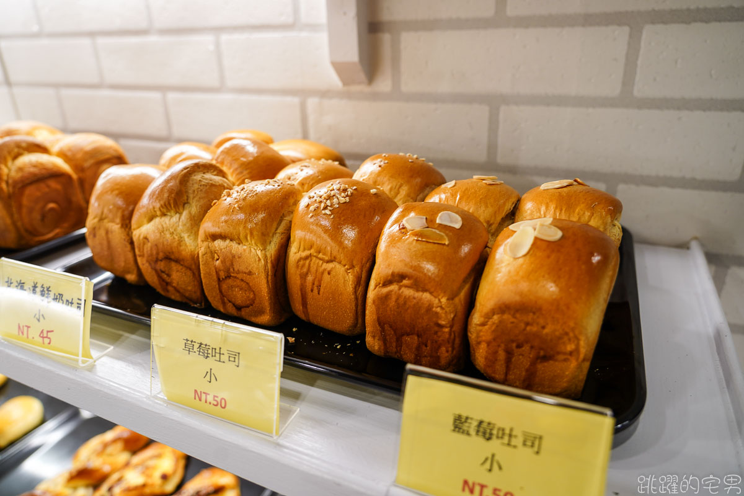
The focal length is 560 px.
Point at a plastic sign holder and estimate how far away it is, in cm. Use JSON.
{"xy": [219, 369], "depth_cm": 39.9}
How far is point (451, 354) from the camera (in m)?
0.428
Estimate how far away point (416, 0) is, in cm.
64.8
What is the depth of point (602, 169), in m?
0.644
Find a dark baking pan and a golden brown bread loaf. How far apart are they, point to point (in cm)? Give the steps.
Dark baking pan: at (384, 372), depth ~ 44.0 cm
Golden brown bread loaf: at (542, 305), depth ~ 37.5 cm
Offset in the image plane ~ 11.9 cm
Depth offset = 44.0 - 37.5 = 6.5 cm
Total distance = sqrt(offset in the image plane**2 + depth offset**2) = sqrt(11.9**2 + 6.5**2) = 13.6 cm
